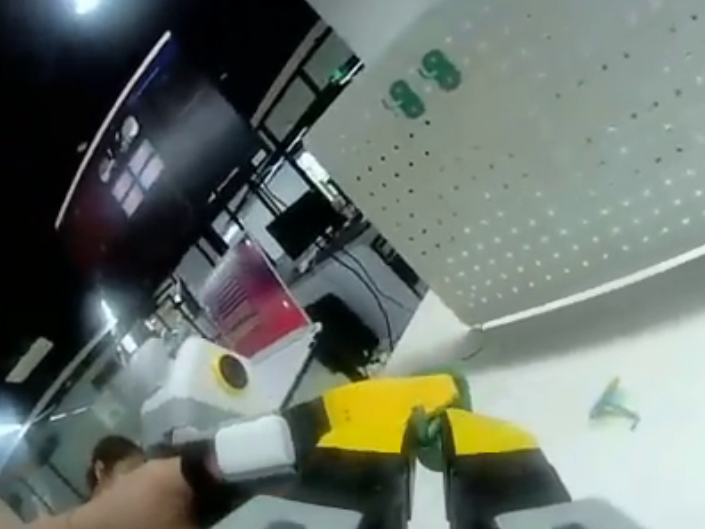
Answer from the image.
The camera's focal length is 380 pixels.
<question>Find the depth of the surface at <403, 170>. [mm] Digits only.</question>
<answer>423</answer>
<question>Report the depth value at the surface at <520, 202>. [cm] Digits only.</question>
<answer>36.7</answer>
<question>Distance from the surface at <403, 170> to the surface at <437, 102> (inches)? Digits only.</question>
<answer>3.8</answer>
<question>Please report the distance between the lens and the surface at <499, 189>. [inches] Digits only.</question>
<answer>14.6</answer>
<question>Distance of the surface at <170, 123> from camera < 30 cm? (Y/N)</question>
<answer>N.</answer>
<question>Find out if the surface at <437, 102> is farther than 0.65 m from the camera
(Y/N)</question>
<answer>N.</answer>
